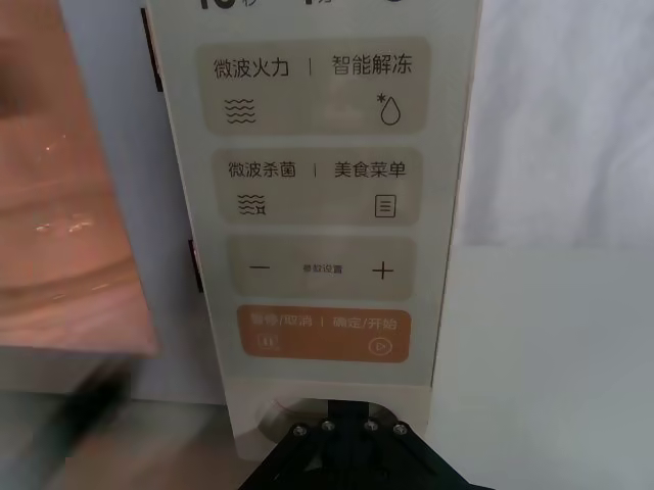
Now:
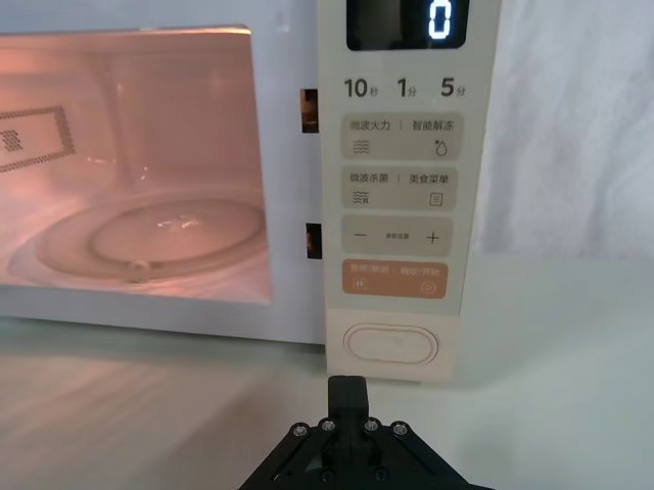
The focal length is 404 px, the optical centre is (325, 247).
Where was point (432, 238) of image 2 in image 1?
[382, 271]
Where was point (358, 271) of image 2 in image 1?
[263, 323]
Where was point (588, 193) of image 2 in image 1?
[586, 169]
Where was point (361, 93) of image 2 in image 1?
[225, 2]
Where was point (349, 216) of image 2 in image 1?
[238, 238]
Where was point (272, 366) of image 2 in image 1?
[169, 439]
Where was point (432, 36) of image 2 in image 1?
out of view
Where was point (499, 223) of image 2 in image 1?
[481, 207]
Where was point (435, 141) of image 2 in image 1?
[378, 96]
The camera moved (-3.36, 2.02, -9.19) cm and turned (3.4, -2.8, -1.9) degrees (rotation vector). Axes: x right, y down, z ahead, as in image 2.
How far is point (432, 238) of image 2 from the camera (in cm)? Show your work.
Match in image 1: (382, 271)
Lens distortion: small
Corrected for the turn = (382, 271) rotated by (-3.4, 2.8, 1.9) degrees = (401, 298)
Parallax in y = 298 − 238 = 60 px
Pixels from centre = 298 − 247 = 51 px
Depth = (focal length × move down − pixels from centre × move ahead) ÷ parallax = (404 × 2.02 − 51 × (-9.19)) ÷ 60 = (816.08 − (-468.69)) ÷ 60 = 1284.77 ÷ 60 = 21.4 cm
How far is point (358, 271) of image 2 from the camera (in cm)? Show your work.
Match in image 1: (263, 323)
Lens distortion: small
Corrected for the turn = (263, 323) rotated by (-3.4, 2.8, 1.9) degrees = (280, 346)
Parallax in x = 280 − 358 = -78 px
Pixels from centre = 280 − 325 = -45 px
Depth = (focal length × move right − pixels from centre × move ahead) ÷ parallax = (404 × (-3.36) − (-45) × (-9.19)) ÷ (-78) = (-1357.44 − 413.55) ÷ (-78) = -1770.99 ÷ (-78) = 22.7 cm
